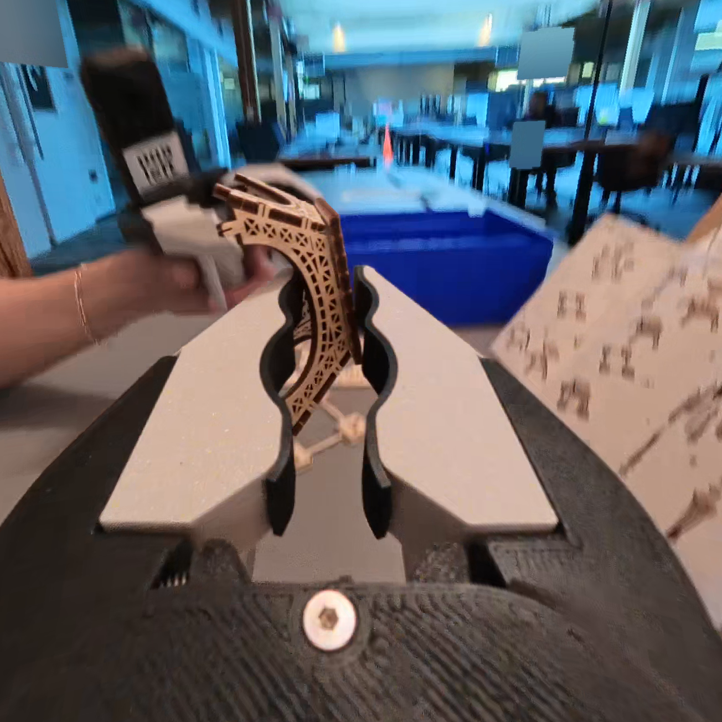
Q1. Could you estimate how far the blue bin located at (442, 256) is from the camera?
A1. ~47.9 centimeters

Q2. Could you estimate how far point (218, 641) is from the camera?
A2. ~5.1 centimeters

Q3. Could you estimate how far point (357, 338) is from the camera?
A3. ~13.5 centimeters

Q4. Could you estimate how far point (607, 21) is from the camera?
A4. ~289.0 centimeters

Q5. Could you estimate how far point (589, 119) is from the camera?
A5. ~341.3 centimeters

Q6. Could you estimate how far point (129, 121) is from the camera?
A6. ~25.2 centimeters

